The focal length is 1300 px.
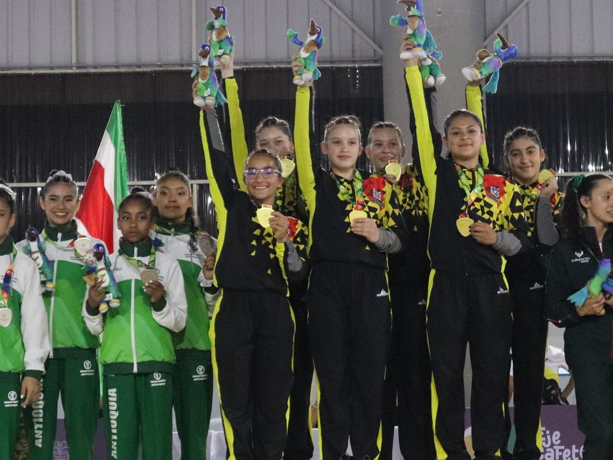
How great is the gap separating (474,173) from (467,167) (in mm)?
46

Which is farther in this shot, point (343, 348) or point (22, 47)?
point (22, 47)

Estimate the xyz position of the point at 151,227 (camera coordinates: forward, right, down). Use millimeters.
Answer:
(6736, -799, -15)

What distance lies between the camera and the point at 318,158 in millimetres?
11684

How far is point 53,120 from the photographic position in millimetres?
14913

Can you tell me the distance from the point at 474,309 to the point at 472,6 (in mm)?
8464

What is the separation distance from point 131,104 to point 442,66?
3706 mm

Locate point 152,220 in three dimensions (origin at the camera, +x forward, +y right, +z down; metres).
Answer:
(6.74, -0.80, -0.05)

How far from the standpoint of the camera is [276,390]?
5999mm

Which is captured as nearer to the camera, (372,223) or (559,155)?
(372,223)

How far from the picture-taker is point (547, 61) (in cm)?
1464

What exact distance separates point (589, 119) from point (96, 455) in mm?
7271

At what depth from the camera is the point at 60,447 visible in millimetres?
10030

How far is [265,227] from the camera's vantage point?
6.08m

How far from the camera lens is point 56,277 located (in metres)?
6.55

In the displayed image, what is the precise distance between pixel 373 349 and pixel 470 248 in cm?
65

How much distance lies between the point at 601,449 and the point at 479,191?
1335mm

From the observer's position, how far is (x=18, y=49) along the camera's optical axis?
14.9 metres

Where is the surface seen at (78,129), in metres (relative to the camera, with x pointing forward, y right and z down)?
(14.87, -2.59, -1.14)

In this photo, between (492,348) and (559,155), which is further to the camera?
(559,155)

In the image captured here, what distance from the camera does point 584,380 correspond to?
240 inches
